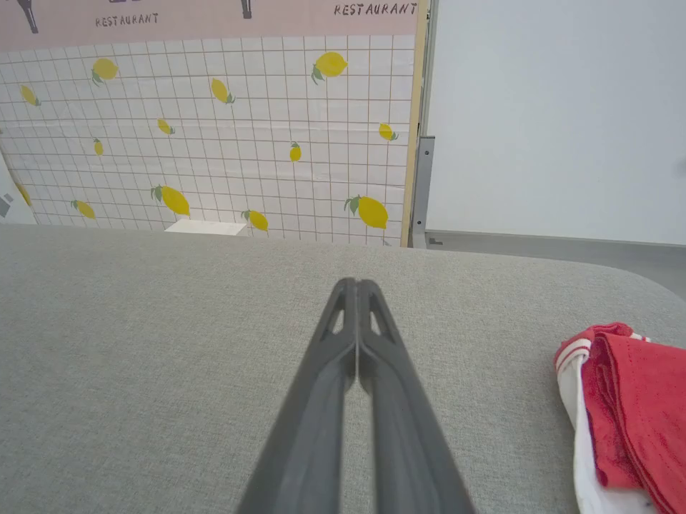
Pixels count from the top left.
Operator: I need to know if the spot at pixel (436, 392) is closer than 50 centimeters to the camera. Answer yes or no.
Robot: Yes
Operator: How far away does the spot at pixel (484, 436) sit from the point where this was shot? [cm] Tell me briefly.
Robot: Looks like 22 centimeters.
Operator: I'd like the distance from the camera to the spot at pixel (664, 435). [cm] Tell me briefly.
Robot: About 19 centimeters from the camera.
